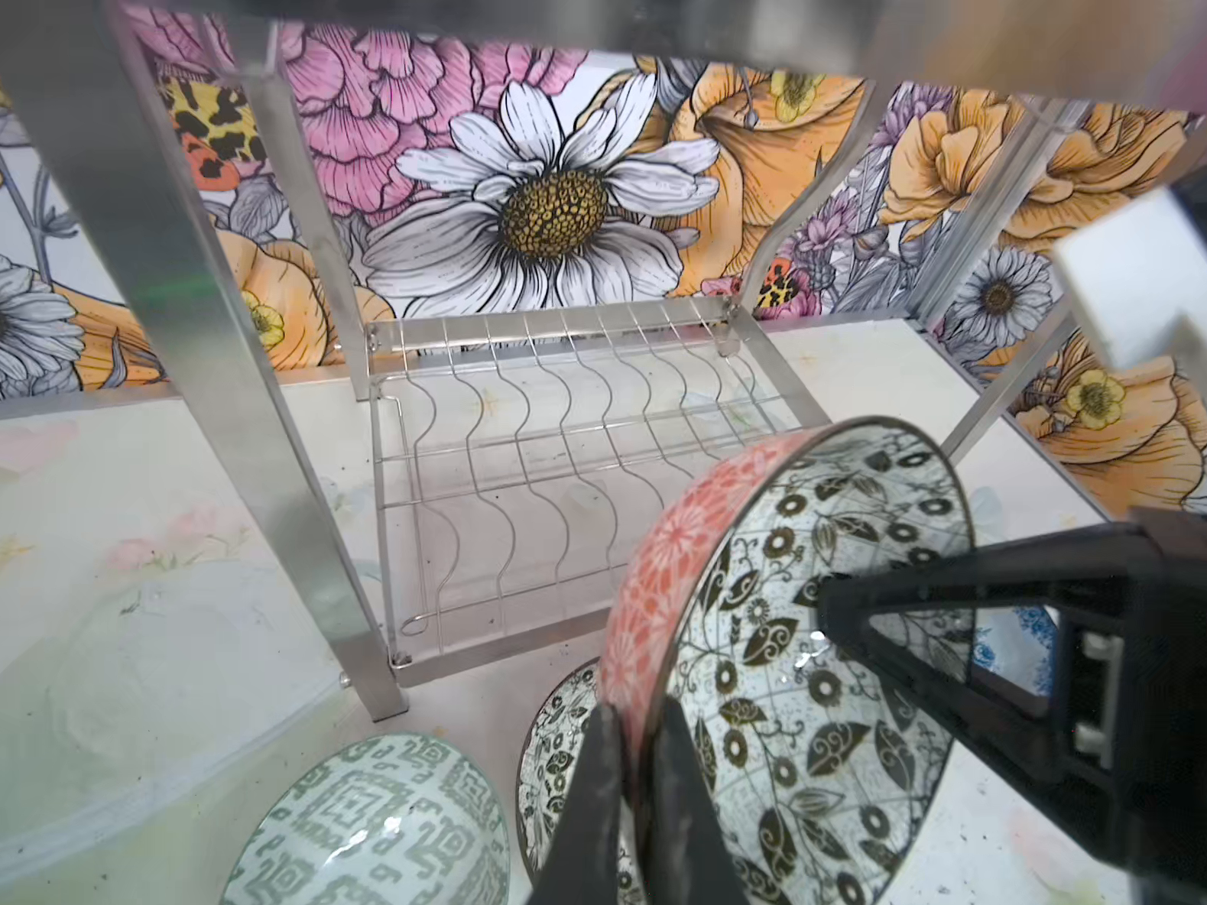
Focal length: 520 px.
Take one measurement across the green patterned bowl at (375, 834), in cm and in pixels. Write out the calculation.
Physical span ≈ 11.0 cm
Edge pixels: (257, 825), (505, 825)
Apparent span = 505 - 257 = 248 px
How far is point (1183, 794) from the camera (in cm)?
10.5
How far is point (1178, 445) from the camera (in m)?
0.544
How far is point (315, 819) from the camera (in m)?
0.255
